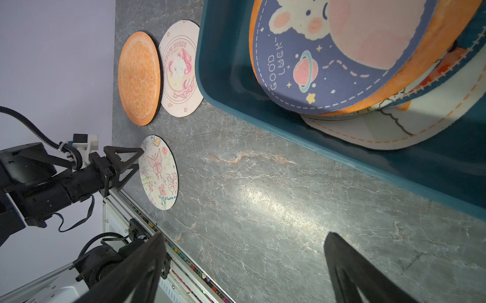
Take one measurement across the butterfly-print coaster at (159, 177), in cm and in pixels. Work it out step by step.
Real size ≈ 18.3 cm
Edge pixels: (150, 135), (166, 209)
Apparent size = √((166 - 150)² + (209 - 135)²) = 76 px
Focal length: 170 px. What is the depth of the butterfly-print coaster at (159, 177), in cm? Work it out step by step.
Distance from the camera = focal length · real size / apparent size = 170 · 18.3 / 76 = 40.9 cm
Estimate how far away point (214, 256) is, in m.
0.36
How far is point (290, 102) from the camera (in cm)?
20.8
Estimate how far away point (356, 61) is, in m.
0.17
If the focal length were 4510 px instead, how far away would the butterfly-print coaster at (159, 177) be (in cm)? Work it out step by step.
Distance from the camera = focal length · real size / apparent size = 4510 · 18.3 / 76 = 1086.0 cm
